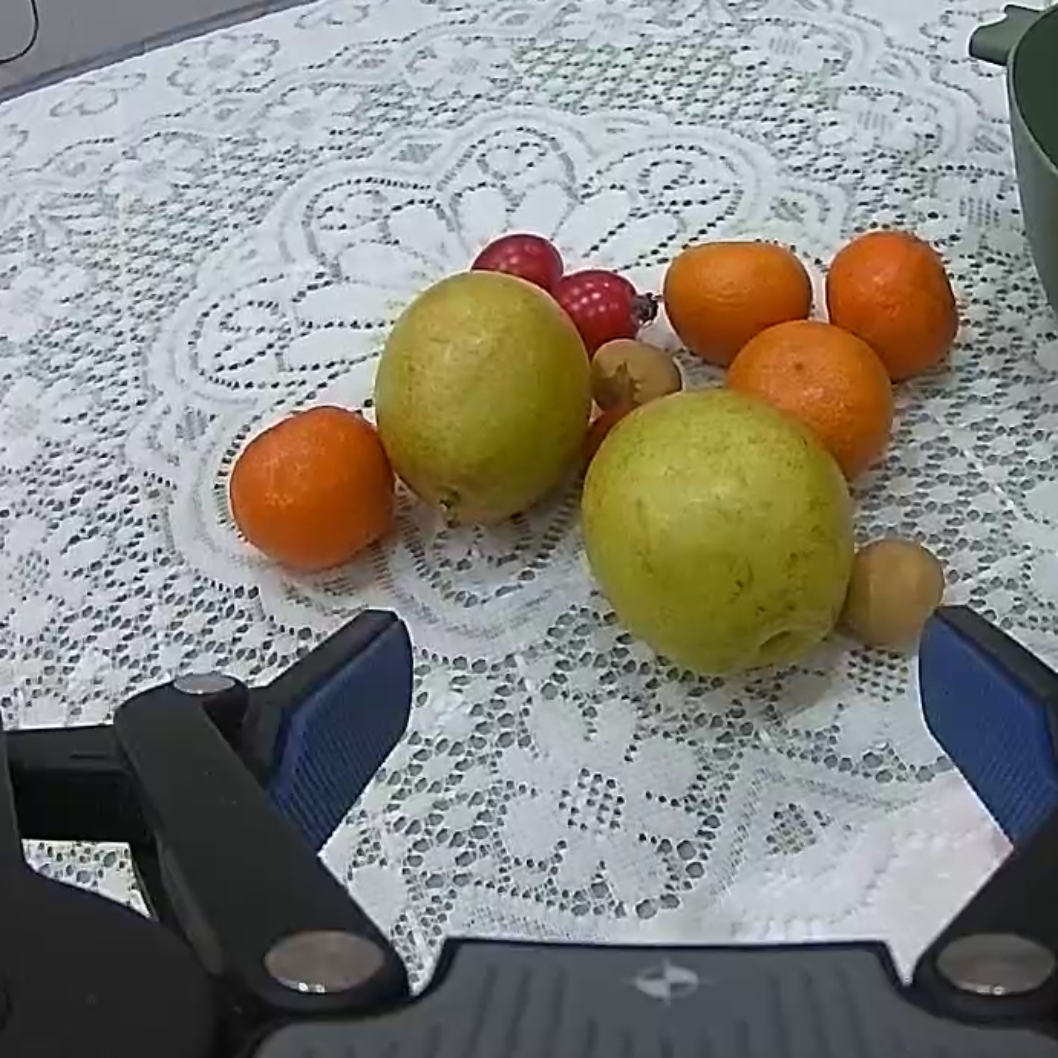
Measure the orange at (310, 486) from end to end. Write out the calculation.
Actual span ≈ 4.1 cm
Opposite edges: (279, 423), (346, 559)
Span in pixels = √((346 - 279)² + (559 - 423)²) = 152 px
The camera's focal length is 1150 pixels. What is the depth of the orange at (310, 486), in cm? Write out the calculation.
Depth = focal length × actual span / span in pixels = 1150 × 4.1 / 152 = 31.0 cm
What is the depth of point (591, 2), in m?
0.558
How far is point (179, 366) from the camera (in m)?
0.380
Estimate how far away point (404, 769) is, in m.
0.266
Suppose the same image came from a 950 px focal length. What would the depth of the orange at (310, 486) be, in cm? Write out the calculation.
Depth = focal length × actual span / span in pixels = 950 × 4.1 / 152 = 25.6 cm
